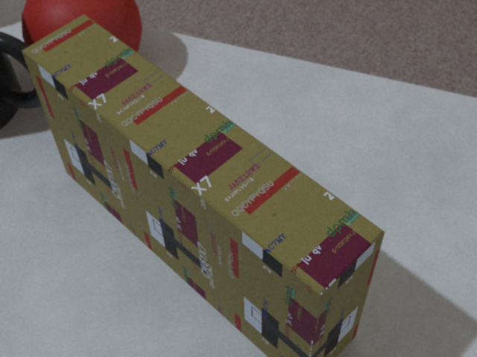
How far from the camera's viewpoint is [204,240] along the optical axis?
0.272m

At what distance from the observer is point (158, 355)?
305 mm

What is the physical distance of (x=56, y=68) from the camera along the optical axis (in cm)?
29.0

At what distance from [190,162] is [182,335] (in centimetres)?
9.7

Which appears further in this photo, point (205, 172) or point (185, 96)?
point (185, 96)

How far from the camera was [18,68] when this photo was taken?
423 millimetres

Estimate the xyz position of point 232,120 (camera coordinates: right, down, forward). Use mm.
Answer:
(-3, -34, 393)

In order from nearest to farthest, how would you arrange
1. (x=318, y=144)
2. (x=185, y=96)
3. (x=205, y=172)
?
(x=205, y=172) → (x=185, y=96) → (x=318, y=144)

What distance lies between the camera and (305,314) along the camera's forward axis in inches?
9.48

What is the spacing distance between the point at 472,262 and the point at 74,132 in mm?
205

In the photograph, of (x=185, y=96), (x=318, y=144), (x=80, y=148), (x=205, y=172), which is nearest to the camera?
(x=205, y=172)

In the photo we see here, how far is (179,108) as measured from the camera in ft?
0.899

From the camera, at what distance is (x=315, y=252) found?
23.1 centimetres

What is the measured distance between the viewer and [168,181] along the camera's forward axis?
0.859ft

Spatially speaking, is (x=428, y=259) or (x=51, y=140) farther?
(x=51, y=140)

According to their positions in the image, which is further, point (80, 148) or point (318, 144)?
point (318, 144)

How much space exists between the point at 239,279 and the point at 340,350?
6.6 centimetres

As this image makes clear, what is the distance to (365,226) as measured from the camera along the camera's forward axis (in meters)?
0.237

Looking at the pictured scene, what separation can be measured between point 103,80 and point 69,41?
0.032m

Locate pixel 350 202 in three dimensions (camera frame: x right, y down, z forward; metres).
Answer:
(0.060, 0.013, 0.355)

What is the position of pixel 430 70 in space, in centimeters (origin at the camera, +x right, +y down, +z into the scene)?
(46.0, -26.0, 160.0)

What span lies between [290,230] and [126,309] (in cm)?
11.9

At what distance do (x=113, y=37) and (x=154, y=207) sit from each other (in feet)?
0.261
